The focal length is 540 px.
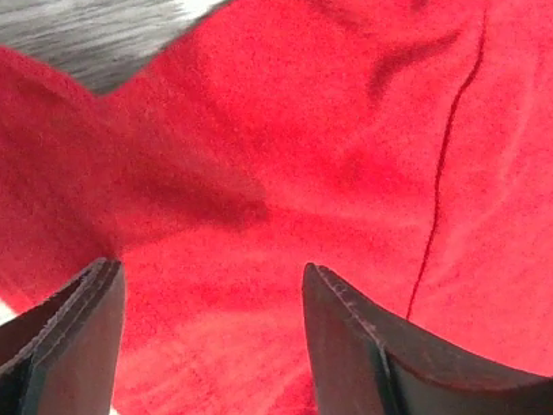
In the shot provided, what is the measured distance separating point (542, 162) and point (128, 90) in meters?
0.169

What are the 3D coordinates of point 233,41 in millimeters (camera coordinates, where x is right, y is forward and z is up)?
(-11, 130, 41)

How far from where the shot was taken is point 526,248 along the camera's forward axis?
250 millimetres

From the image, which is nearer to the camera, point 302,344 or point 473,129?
point 473,129

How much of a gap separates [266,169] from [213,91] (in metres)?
0.031

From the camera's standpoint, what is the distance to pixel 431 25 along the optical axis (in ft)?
0.493

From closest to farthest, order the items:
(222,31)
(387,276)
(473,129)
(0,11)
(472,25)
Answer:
(0,11), (222,31), (472,25), (473,129), (387,276)

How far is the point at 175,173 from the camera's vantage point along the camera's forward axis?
144 millimetres

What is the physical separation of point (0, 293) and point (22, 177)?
3.6 centimetres

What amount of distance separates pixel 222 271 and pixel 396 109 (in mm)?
74

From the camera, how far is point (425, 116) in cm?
17.5

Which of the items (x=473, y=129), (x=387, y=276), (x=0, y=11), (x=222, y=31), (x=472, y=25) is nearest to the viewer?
(x=0, y=11)

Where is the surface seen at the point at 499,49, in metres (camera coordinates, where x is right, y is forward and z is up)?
(0.070, 0.175, 0.050)

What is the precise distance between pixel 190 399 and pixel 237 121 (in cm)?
11.6

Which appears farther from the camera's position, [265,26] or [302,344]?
[302,344]

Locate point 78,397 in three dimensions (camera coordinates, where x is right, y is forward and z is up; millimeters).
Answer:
(-37, 96, -36)

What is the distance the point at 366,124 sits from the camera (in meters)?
0.165

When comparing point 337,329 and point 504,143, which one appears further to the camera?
point 504,143

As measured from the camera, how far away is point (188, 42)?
12.6 centimetres

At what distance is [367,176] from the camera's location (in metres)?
0.177

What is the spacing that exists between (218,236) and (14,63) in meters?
0.077

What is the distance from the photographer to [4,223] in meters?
0.128

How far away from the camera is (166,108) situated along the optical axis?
0.132 meters
